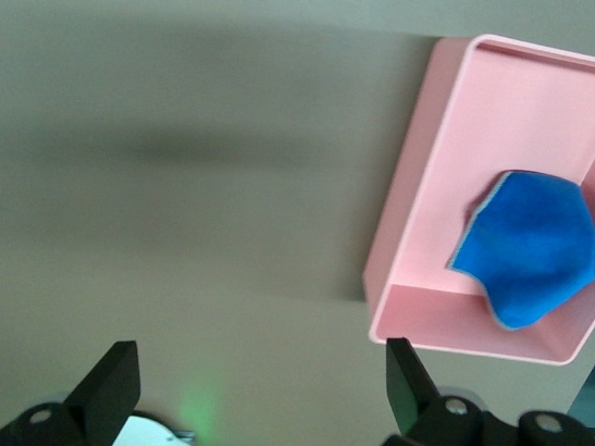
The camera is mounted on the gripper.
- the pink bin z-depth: 53.1 cm.
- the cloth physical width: 15.1 cm.
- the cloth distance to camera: 45.9 cm.
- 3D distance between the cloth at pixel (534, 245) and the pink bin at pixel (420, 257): 12.9 cm.
